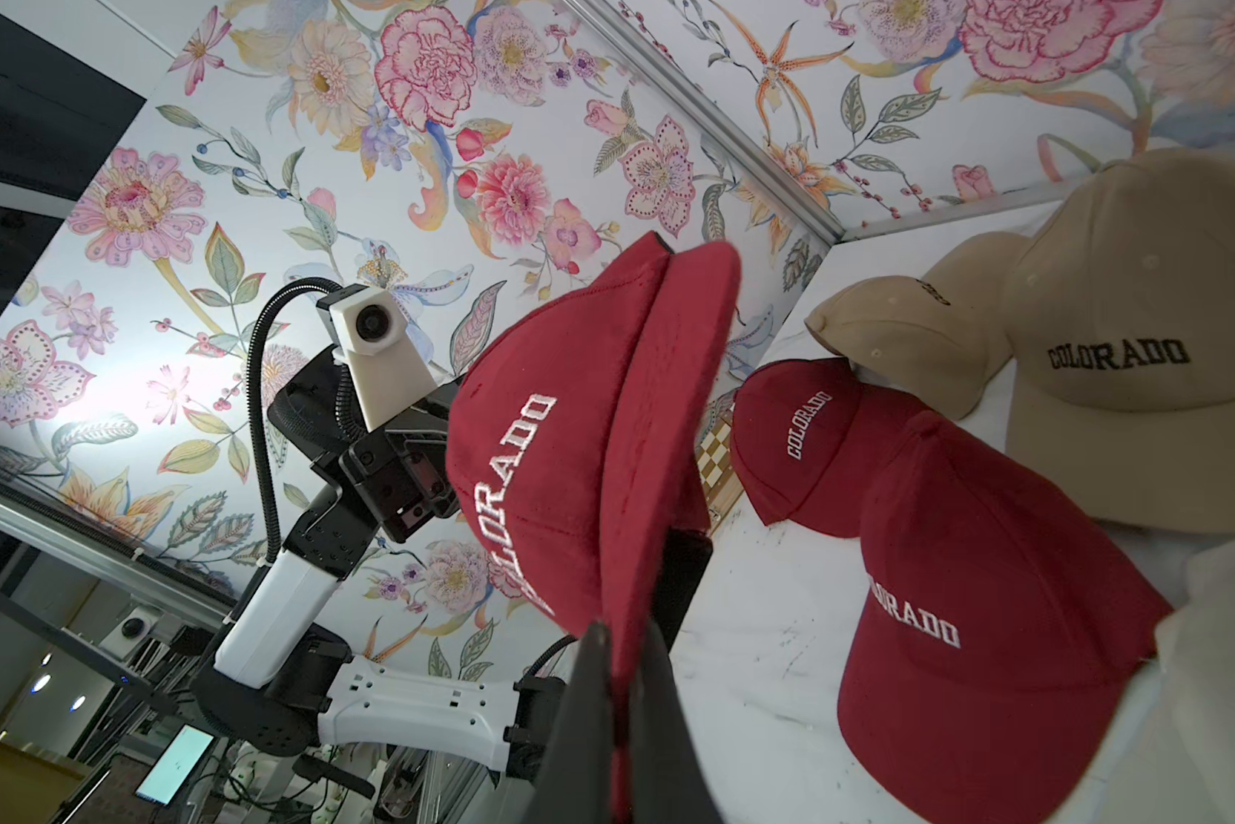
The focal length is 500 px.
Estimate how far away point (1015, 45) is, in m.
0.46
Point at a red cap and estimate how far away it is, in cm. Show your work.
Location: (1002, 643)
Edge pixels: (884, 786), (1059, 491)
Apparent span = √((1059 - 884)² + (786 - 491)²) = 343 px
Actual span ≈ 20.6 cm
Distance = focal length · actual span / apparent span = 500 · 20.6 / 343 = 30.0 cm
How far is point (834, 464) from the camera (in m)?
0.51
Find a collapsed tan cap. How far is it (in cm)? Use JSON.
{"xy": [909, 327], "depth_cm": 46.1}
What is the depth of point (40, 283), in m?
0.67
